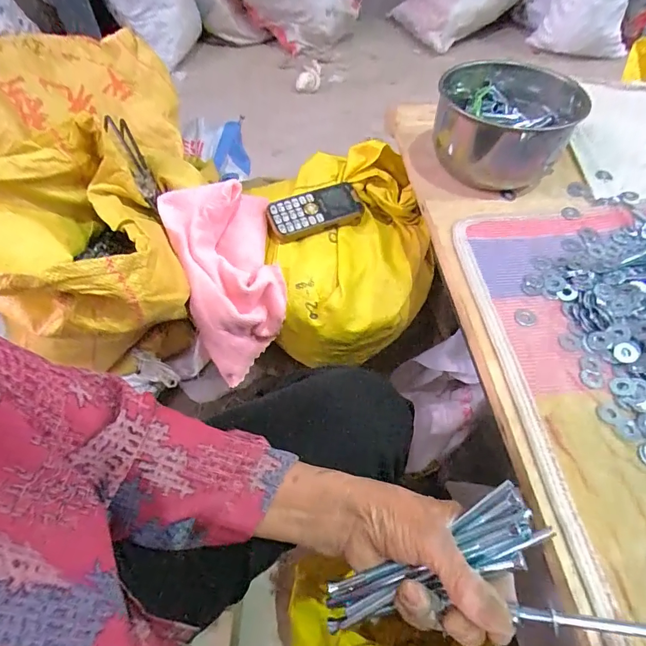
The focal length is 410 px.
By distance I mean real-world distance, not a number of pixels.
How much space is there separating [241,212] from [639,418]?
455 millimetres

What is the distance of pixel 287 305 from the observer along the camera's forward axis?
51.6 centimetres

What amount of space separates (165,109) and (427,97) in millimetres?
1585

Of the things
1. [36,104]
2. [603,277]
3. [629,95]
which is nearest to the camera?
[603,277]

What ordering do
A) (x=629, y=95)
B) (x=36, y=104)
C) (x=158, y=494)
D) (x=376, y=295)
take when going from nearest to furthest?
(x=158, y=494), (x=376, y=295), (x=36, y=104), (x=629, y=95)

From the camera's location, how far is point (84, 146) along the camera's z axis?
0.487 m

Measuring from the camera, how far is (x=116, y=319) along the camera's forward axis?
0.378 metres

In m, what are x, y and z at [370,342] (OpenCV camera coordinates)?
(0.062, 0.025, 0.536)

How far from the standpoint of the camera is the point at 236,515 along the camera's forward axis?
30.1 cm

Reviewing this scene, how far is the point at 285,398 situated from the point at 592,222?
1.577 ft

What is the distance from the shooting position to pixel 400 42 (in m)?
1.694

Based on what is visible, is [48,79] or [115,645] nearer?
[115,645]

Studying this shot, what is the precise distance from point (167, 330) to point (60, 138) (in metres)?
0.267

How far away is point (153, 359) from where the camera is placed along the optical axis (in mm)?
581

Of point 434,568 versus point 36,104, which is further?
point 36,104

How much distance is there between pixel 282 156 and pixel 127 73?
0.608 meters

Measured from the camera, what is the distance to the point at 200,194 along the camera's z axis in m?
0.503

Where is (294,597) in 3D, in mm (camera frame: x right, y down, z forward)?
(-35, 341, 507)

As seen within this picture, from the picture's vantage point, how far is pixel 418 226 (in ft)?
1.931

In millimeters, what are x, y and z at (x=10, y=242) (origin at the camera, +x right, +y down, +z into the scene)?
(-300, -77, 392)

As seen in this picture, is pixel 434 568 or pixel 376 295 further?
pixel 376 295

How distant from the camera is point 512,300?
0.406 m

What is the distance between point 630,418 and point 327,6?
5.677ft
